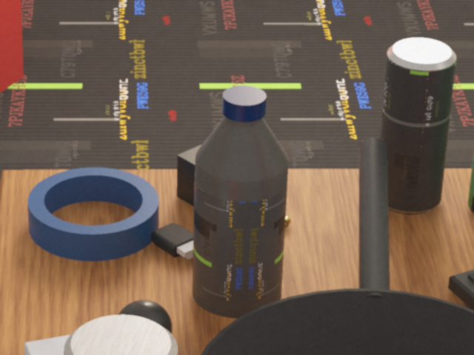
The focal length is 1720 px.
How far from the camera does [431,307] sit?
118.4 cm

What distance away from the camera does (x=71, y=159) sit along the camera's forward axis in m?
2.753

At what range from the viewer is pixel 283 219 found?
47.96 inches

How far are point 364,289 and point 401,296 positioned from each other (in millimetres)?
27

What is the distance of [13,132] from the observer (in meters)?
2.823

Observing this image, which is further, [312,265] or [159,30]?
[159,30]

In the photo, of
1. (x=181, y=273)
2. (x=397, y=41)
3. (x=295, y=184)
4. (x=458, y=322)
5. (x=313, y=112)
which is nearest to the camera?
(x=458, y=322)

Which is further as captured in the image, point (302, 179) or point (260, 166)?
point (302, 179)

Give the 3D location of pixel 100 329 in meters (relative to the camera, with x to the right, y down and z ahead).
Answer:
(-0.080, 0.089, 1.007)

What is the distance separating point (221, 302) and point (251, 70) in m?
1.840

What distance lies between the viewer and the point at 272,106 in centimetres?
293.5

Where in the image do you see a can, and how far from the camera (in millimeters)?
[417, 122], 1322 millimeters

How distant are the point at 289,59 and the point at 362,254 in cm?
188.6

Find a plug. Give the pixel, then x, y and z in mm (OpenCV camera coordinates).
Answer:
(174, 240), at (-47, 48, 1303)

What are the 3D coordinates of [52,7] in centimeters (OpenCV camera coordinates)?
(-34.8, -32.1, 325.3)

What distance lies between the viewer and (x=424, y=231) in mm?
1346

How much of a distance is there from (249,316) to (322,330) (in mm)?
58

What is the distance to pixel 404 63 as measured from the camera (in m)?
1.304

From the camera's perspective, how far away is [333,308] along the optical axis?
46.76 inches
